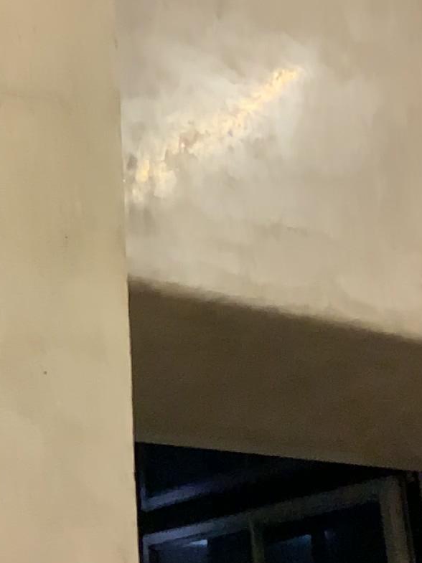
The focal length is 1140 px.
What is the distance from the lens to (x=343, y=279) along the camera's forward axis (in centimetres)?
317

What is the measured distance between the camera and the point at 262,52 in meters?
3.28

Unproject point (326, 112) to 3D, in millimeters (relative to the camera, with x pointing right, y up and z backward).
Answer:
(341, 499, -3373)

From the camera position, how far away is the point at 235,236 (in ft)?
9.77

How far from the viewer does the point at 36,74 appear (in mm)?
2529

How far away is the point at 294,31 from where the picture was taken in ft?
11.2

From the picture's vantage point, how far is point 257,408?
3.37 m

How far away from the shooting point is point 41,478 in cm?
219

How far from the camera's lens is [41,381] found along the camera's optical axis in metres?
2.27

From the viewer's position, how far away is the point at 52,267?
2.38 meters
